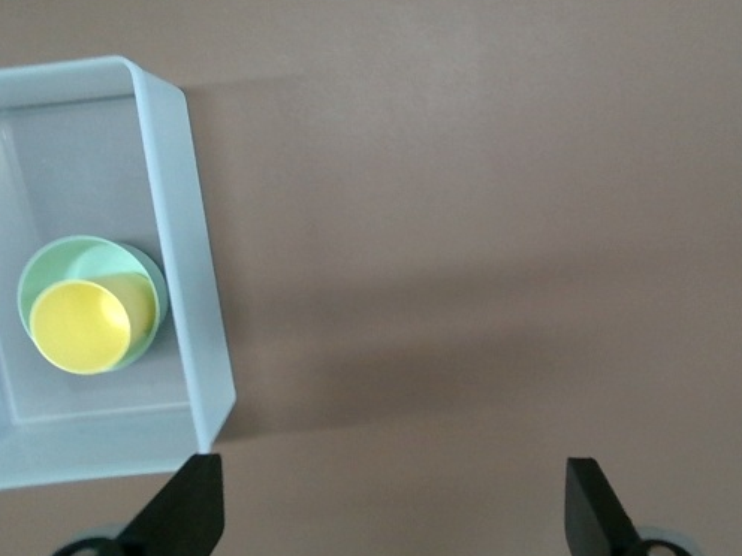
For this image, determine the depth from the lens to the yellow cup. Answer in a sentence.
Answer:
I'd say 0.468 meters.
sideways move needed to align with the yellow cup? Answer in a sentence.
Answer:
It comes to 0.271 meters left.
